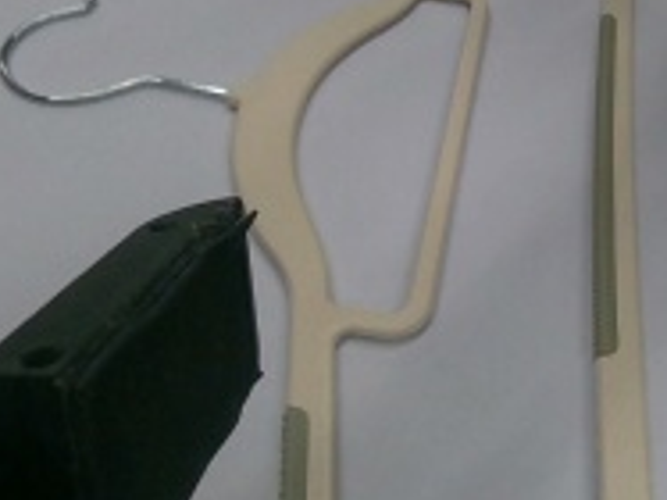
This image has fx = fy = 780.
### which one is more distant pixel (30,344) or pixel (658,348)
(a) pixel (658,348) (b) pixel (30,344)
(a)

### Looking at this photo, what's the depth of the bar at (608,301)?
(a) 56 cm (b) 20 cm (c) 12 cm (d) 33 cm
(b)

### Where along the depth axis is pixel (176,433), counting from the camera?
(a) 5 cm (b) 8 cm (c) 13 cm
(b)

### Which sits further from the lens, pixel (465,351) or pixel (108,458)?
(a) pixel (465,351) (b) pixel (108,458)
(a)

